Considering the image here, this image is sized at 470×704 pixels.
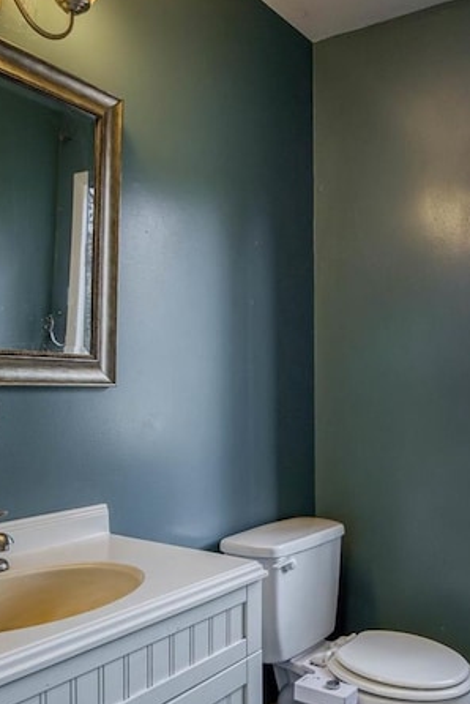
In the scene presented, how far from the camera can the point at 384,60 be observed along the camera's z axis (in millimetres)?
2300

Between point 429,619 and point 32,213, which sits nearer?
point 32,213

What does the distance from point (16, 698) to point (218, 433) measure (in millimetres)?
1137

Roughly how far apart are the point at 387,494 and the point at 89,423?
1094 millimetres

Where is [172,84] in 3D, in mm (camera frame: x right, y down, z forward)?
(-159, -728, 1897)

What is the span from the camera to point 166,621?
3.66ft

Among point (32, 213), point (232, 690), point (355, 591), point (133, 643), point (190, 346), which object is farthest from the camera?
point (355, 591)

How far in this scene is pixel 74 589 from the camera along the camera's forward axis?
1.37m

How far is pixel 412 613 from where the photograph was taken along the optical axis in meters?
2.12

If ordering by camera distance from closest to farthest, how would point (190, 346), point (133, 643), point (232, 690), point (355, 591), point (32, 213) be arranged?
1. point (133, 643)
2. point (232, 690)
3. point (32, 213)
4. point (190, 346)
5. point (355, 591)

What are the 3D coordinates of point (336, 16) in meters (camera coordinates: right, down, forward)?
(0.36, -1.14, 2.31)

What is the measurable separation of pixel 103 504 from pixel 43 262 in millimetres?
582

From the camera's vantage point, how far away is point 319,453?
2.38 m

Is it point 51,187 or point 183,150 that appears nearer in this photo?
point 51,187

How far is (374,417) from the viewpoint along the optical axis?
7.39 feet

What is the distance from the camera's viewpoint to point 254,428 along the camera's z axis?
2.13 metres

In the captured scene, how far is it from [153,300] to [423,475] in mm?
1057

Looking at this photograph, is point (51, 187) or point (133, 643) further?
point (51, 187)

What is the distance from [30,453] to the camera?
150 centimetres

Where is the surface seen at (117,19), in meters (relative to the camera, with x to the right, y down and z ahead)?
(-0.28, -0.82, 1.76)

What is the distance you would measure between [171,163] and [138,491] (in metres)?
0.89

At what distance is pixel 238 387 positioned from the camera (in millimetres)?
2074

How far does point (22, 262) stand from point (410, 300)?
125cm
